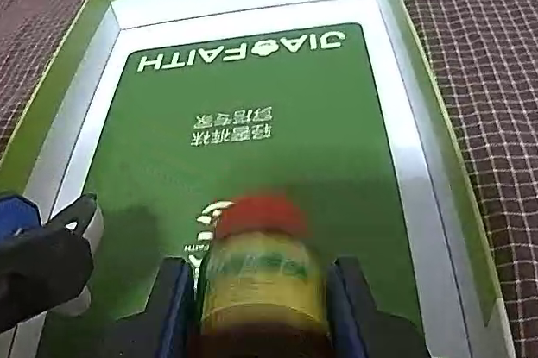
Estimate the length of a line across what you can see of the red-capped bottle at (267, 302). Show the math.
True size ≈ 2.5 cm
Edges: (201, 309), (325, 296)
Apparent size = sqrt((325 - 201)^2 + (309 - 296)^2) = 125 px
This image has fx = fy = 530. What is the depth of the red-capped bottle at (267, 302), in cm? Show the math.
Distance from the camera = focal length * true size / apparent size = 530 * 2.5 / 125 = 10.6 cm
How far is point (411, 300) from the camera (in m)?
0.14
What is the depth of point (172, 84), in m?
0.24
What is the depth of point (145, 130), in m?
0.22
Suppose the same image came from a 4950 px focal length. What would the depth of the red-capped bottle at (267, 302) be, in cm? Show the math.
Distance from the camera = focal length * true size / apparent size = 4950 * 2.5 / 125 = 99.0 cm
